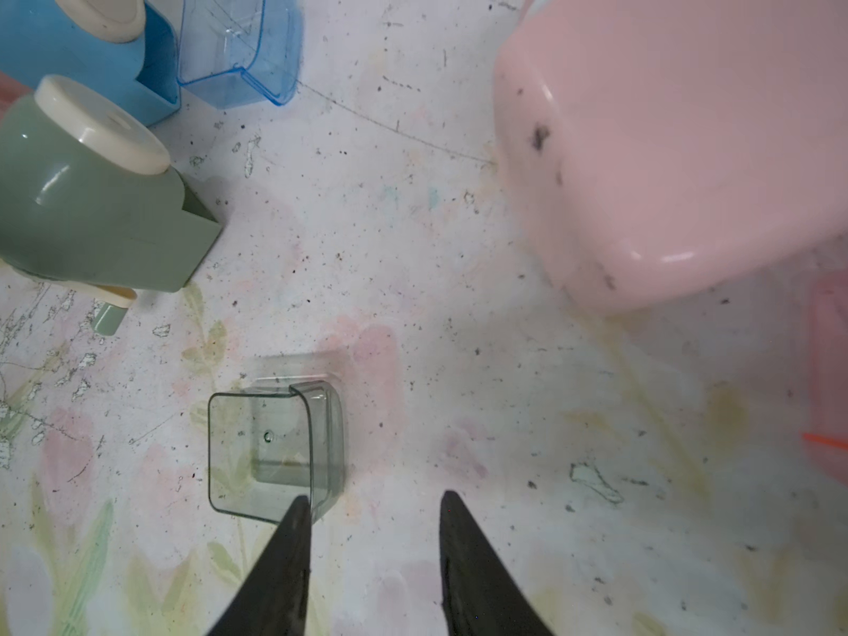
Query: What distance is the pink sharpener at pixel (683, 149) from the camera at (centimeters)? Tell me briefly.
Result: The pink sharpener at pixel (683, 149) sits about 6.5 centimeters away.
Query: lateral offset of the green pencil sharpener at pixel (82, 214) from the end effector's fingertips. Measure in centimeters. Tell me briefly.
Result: Maybe 11.9 centimeters left.
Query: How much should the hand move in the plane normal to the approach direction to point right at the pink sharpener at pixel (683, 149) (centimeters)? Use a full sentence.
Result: It's 5.6 centimeters right and 8.3 centimeters up in the gripper's frame.
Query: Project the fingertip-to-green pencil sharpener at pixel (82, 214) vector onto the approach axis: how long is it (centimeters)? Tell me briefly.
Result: About 8.2 centimeters, forward only.
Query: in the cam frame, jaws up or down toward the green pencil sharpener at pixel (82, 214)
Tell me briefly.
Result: Go up.
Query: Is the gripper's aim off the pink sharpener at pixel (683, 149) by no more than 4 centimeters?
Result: no
